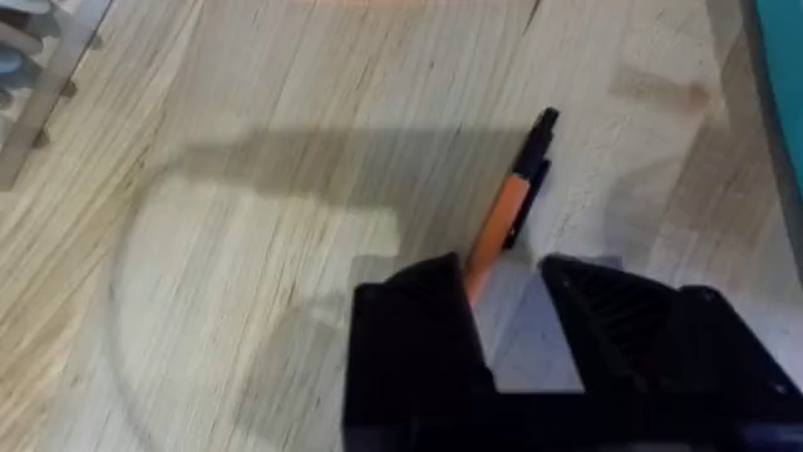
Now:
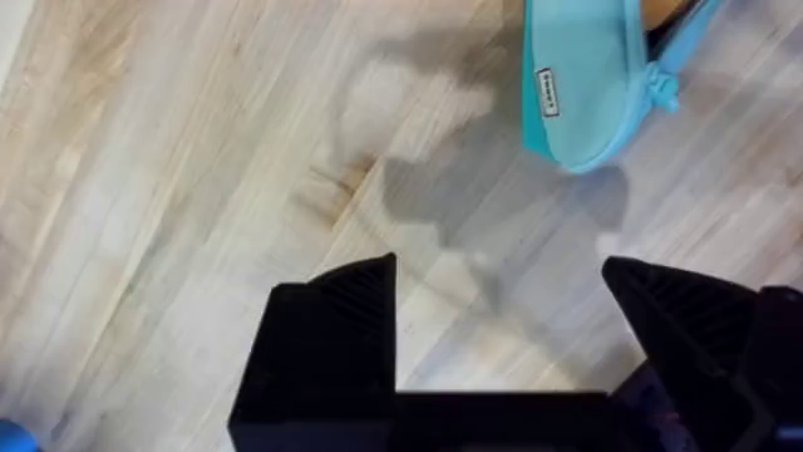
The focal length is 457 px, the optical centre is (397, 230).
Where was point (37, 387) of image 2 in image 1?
out of view
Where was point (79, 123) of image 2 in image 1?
out of view
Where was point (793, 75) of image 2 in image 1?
out of view
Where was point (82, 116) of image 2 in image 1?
out of view
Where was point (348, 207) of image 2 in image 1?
out of view
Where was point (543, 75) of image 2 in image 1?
out of view
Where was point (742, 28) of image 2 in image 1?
out of view
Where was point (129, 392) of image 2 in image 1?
out of view
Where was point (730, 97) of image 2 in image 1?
out of view
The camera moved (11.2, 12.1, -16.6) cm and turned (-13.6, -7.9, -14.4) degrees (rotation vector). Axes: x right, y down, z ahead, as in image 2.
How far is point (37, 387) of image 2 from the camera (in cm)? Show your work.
In image 1: out of view, so can't triangulate
Estimated depth ≈ 50.2 cm
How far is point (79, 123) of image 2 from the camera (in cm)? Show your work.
In image 1: out of view, so can't triangulate
Estimated depth ≈ 41.4 cm
